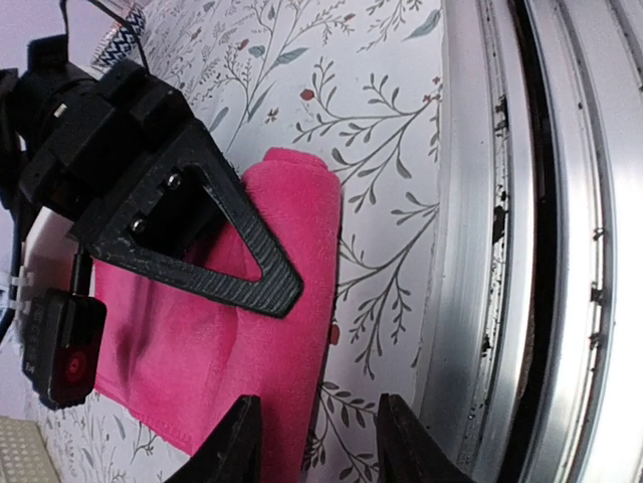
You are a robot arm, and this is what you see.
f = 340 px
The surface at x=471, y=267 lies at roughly 12.4 cm from the camera.
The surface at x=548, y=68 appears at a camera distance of 11.0 cm.
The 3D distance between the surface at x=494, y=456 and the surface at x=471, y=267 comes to 7.8 cm.
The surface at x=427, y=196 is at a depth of 12.9 cm.
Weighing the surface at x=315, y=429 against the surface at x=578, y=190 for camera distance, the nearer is the surface at x=578, y=190.
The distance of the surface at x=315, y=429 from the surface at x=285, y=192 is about 9.9 cm.
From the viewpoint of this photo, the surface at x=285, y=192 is 13.3 cm away.
